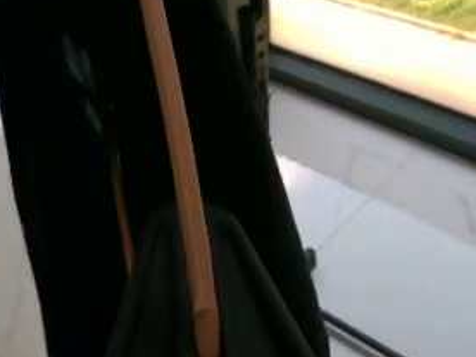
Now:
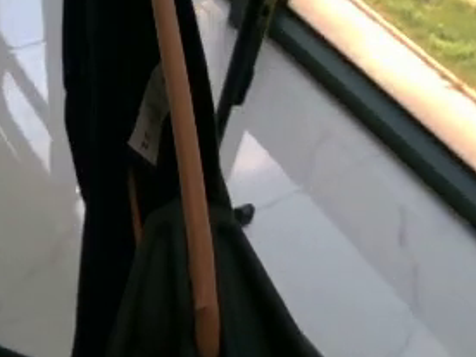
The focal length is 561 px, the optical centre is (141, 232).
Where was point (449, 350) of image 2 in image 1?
out of view
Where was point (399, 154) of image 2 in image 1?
[435, 143]
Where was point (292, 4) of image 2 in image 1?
[275, 37]
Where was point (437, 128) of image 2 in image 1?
[462, 105]
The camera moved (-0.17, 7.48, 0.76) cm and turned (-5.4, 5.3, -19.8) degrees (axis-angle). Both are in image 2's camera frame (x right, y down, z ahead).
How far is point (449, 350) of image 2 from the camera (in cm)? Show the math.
Same point in image 1: out of view, so can't triangulate
Depth ~ 99.6 cm
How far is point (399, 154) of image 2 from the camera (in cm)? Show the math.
Same point in image 1: (435, 143)
Lens distortion: small
Without the rotation = (435, 143) rotated by (5.4, -5.3, 19.8) degrees = (396, 188)
Shift in y = 188 - 154 = 34 px
Pixels from centre = 188 - 232 = -44 px
Depth = (focal length * move down - pixels from centre * move ahead) / shift = (561 * 7.48 - (-44) * 0.76) / 34 = (4196.28 - (-33.44)) / 34 = 4229.72 / 34 = 124.4 cm
